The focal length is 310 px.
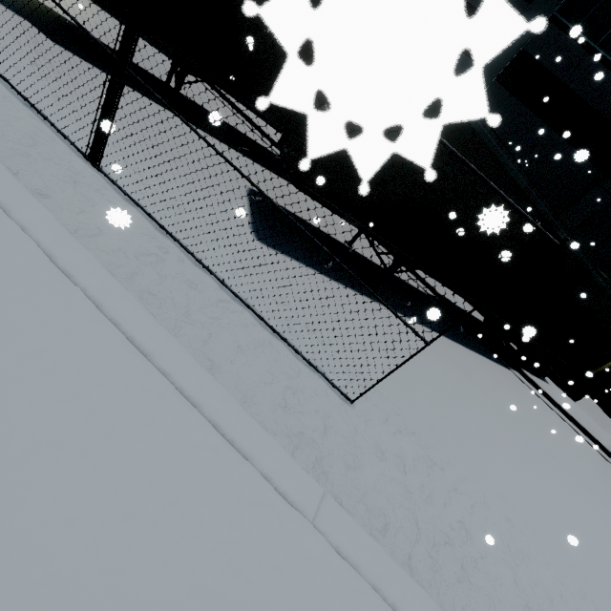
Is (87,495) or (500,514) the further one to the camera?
(500,514)

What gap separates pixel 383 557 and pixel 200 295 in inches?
133

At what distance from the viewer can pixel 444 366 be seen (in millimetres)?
8039

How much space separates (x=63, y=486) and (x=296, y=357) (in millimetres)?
2820

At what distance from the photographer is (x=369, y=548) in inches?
109

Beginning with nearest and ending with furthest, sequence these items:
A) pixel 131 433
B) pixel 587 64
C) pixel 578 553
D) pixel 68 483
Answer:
pixel 68 483
pixel 131 433
pixel 578 553
pixel 587 64

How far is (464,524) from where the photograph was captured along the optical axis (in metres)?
4.06

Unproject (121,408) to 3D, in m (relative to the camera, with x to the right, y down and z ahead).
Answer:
(-1.40, 0.78, 2.33)

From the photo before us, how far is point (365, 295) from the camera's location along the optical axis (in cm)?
799

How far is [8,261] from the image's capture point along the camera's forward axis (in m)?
2.55

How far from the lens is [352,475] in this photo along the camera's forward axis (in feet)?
11.4

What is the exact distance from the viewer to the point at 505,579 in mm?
3828

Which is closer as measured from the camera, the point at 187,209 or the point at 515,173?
the point at 187,209

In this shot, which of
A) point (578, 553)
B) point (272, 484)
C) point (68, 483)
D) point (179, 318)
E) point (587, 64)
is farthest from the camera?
point (587, 64)

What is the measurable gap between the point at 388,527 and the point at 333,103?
13.3 ft

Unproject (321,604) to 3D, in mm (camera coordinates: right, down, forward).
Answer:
(116, 2210, 2256)

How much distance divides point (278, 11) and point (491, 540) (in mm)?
4157

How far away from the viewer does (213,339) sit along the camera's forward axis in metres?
3.57

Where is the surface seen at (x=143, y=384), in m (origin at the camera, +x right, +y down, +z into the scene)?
(-1.35, 0.66, 2.56)

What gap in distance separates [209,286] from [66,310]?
1775 millimetres

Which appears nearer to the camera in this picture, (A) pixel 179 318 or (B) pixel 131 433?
(B) pixel 131 433

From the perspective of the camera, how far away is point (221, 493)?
235 cm

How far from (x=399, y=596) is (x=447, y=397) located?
480 centimetres
